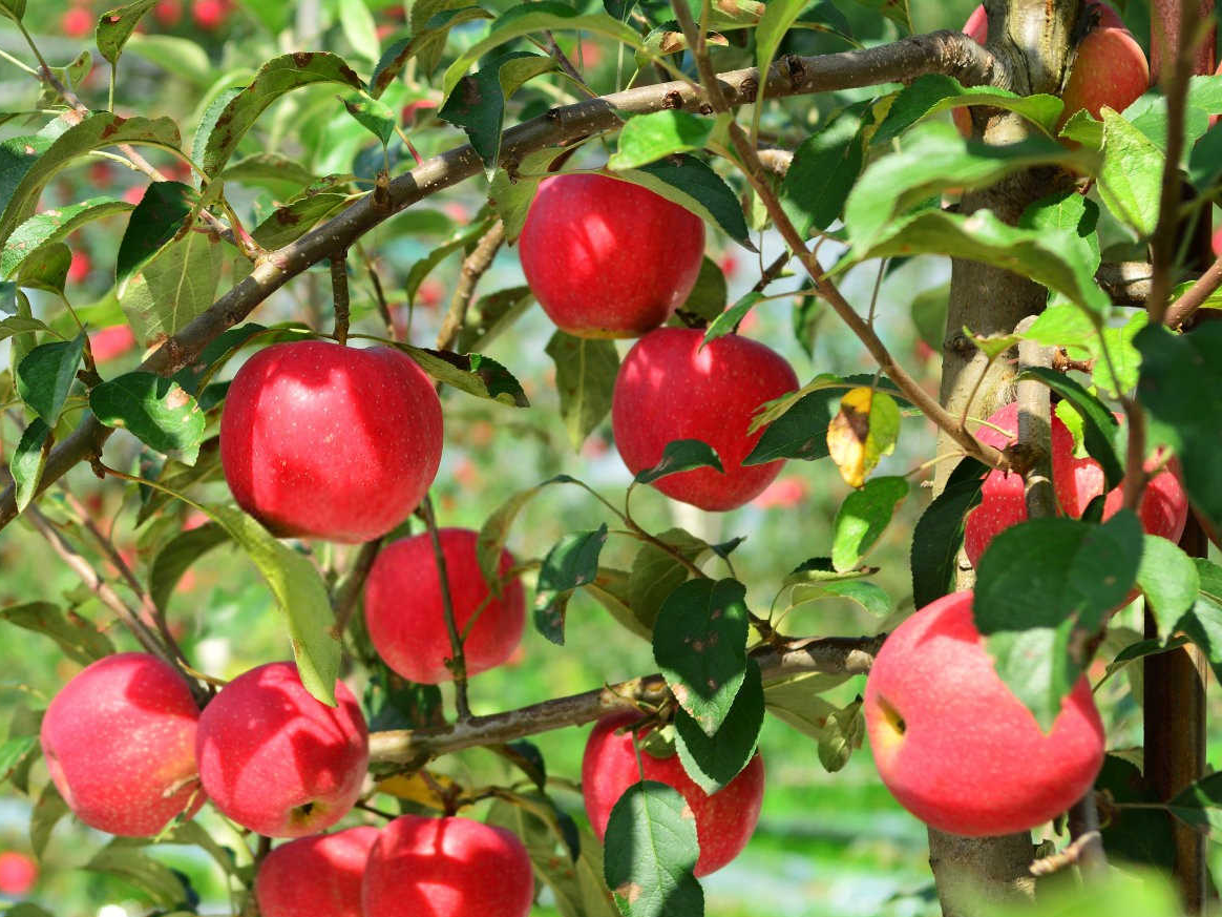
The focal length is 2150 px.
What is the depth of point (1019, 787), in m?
0.758
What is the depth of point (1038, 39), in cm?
94.7
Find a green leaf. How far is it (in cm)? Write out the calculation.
Position in the image: (1051, 600)
Endpoints: (1009, 688), (1120, 512)
Span in pixels = √((1120 - 1009)² + (688 - 512)²) = 208 px
True span ≈ 6.8 cm
Distance = focal length · true span / span in pixels = 2150 · 6.8 / 208 = 70.3 cm
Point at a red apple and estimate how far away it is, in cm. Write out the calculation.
Position in the image: (972, 731)
Endpoints: (878, 652), (1065, 810)
Span in pixels = √((1065 - 878)² + (810 - 652)²) = 245 px
True span ≈ 8.7 cm
Distance = focal length · true span / span in pixels = 2150 · 8.7 / 245 = 76.3 cm
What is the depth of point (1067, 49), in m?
0.951
